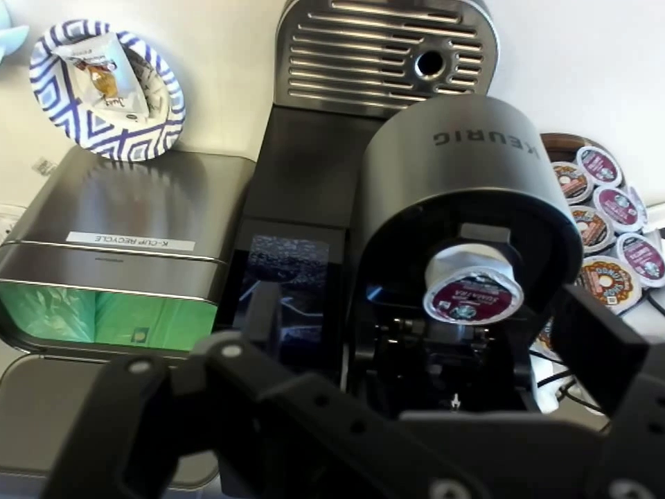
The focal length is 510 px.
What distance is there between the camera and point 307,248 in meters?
0.368

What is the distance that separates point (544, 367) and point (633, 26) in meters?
0.323

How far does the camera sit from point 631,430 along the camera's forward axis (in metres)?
0.085

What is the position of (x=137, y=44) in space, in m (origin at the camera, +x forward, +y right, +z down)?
(0.468, -0.181, -0.191)

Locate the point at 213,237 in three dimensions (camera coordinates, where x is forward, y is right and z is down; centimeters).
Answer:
(49.7, -11.7, -1.2)

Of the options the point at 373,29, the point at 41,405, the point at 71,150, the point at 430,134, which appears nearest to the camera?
the point at 430,134

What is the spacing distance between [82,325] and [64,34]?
0.287 m

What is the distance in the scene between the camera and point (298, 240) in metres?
0.373

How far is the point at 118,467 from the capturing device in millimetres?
80

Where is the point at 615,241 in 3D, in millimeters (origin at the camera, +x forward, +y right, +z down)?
(451, 247, -7)

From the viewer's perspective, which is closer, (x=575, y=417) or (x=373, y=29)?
(x=373, y=29)

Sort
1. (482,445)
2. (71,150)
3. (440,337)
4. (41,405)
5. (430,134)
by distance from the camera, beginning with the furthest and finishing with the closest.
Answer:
(71,150), (41,405), (440,337), (430,134), (482,445)

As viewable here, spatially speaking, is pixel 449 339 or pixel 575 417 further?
pixel 575 417

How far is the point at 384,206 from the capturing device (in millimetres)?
267

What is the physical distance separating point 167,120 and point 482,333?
0.401 metres

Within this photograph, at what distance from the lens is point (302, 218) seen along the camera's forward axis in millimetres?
390

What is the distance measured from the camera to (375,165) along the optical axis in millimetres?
307

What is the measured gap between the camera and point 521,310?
30.9 centimetres

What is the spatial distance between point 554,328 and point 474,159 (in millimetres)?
120

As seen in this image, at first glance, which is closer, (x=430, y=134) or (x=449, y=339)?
(x=430, y=134)

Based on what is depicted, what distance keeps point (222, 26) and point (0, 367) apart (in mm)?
528

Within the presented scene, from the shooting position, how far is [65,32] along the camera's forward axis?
1.521 feet

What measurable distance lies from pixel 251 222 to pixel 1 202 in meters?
0.480
